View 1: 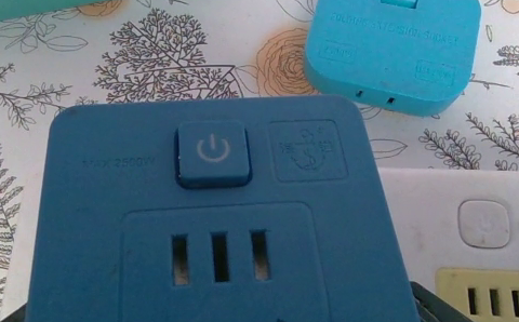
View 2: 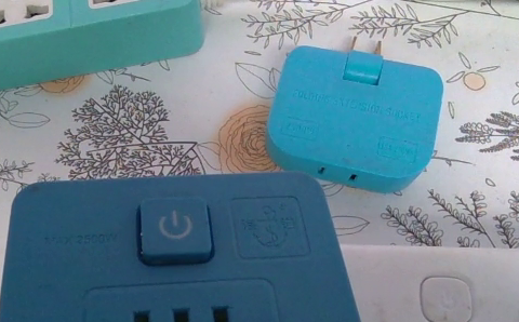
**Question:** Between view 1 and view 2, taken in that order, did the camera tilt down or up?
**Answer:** up

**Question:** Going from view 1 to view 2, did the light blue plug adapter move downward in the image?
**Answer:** yes

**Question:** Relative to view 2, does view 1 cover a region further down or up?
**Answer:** down

